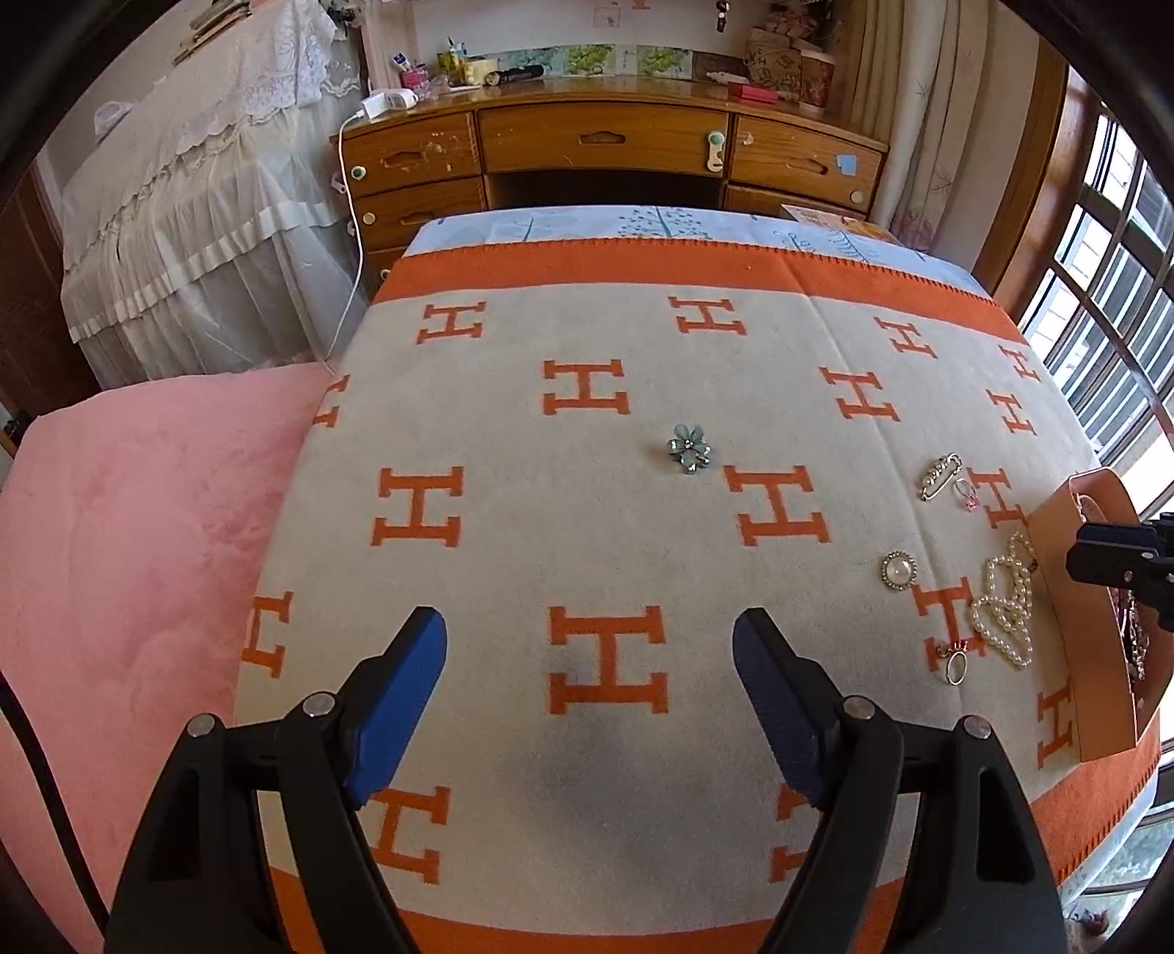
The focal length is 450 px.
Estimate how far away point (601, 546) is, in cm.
19.7
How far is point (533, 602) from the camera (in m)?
0.185
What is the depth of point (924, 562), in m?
0.182
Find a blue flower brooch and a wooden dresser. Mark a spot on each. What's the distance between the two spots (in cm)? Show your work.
Blue flower brooch: at (690, 448), depth ≈ 21.5 cm
Wooden dresser: at (610, 147), depth ≈ 69.2 cm
Difference across the image ≈ 66.4 cm
Depth difference = 69.2 - 21.5 = 47.7 cm
Straight-line distance = √(difference across the image² + depth difference²) = √(66.4² + 47.7²) = 81.8 cm
